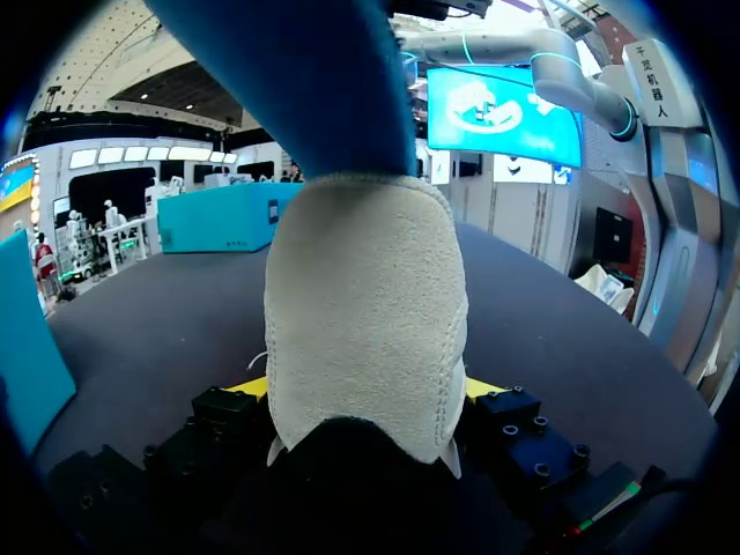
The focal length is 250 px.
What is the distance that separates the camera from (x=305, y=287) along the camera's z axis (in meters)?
0.062

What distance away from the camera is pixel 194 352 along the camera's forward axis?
16.3 centimetres

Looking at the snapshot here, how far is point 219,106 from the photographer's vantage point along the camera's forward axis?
438.8 cm

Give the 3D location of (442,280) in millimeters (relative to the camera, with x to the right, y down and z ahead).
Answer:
(19, -1, 60)

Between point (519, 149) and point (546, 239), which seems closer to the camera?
point (519, 149)

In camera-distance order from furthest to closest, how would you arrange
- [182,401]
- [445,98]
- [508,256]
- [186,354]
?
[445,98] > [508,256] > [186,354] > [182,401]

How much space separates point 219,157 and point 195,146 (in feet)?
2.769

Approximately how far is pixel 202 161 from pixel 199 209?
6858 millimetres

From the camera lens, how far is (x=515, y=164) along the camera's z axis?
3397 mm

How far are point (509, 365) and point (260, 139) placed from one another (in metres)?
6.866

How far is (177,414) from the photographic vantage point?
0.103 m

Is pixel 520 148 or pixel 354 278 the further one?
pixel 520 148

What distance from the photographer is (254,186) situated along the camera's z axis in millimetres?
419

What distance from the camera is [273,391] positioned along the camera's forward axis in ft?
0.203

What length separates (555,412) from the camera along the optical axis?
0.371 ft

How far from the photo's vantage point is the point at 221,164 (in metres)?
5.274

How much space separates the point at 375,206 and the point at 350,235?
1.0 centimetres

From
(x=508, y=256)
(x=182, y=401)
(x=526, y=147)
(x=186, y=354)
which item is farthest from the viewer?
(x=526, y=147)

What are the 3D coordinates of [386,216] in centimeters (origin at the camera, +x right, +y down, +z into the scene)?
(0.5, -1.7, 6.1)

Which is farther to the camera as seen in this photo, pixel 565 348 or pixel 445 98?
pixel 445 98

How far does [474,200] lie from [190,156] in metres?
7.106

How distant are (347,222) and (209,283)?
0.323 m

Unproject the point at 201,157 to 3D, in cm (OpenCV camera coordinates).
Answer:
(-449.3, -339.6, 484.4)
